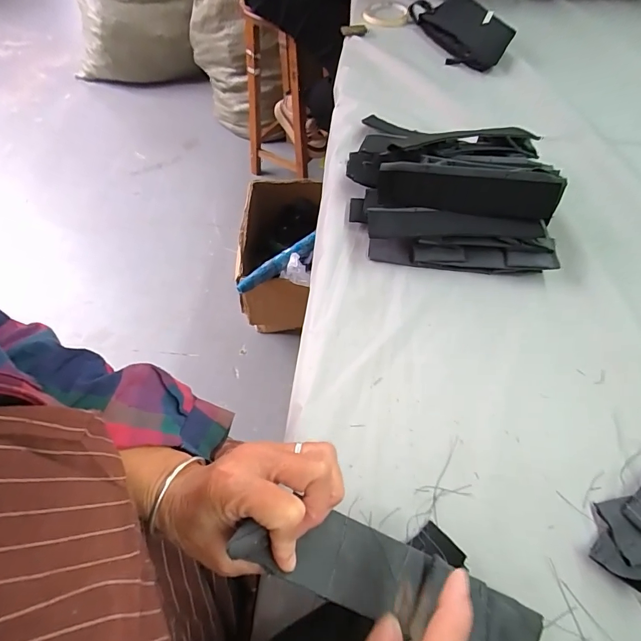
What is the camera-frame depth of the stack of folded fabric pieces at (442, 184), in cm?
45.4
